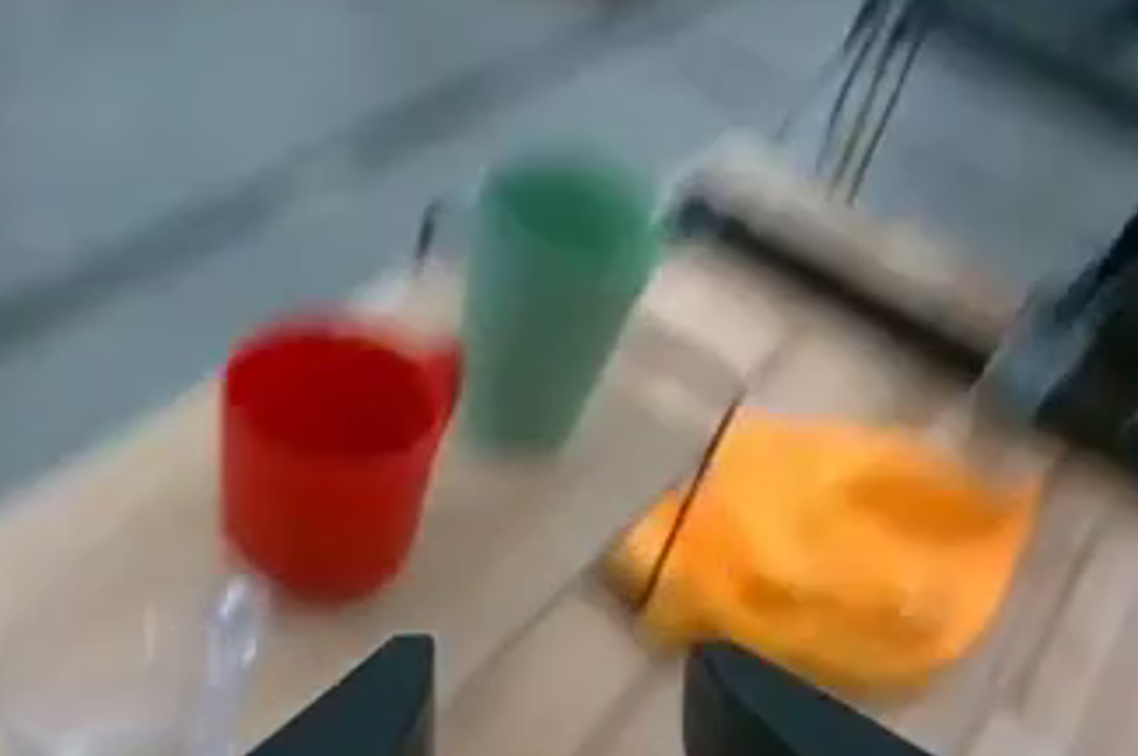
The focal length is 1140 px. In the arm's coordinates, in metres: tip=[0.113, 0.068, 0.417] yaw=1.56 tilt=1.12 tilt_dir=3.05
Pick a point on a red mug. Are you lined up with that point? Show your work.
Red mug: at (337, 400)
Where the gripper would land, going straight down: below the image
Gap right in the image ≈ -0.026 m
Gap up in the image ≈ 0.283 m
Image right, in the arm's axes = (cos(yaw), sin(yaw)) = (cos(1.56), sin(1.56)) = (0.011, 1.000)
Image up, in the arm's axes = (-sin(yaw), cos(yaw)) = (-1.000, 0.011)
Move = gap right × image right + gap up × image up = -0.026 × (0.011, 1.000) + 0.283 × (-1.000, 0.011) = (-0.283, -0.023) m
Goal = tip + move = (0.113, 0.068) + (-0.283, -0.023) = (-0.170, 0.045) m
Distance to move = √((-0.283)² + (-0.023)²) = 0.284 m
Lined up (within 0.02 m)? 0.284 ≥ 0.02, so no
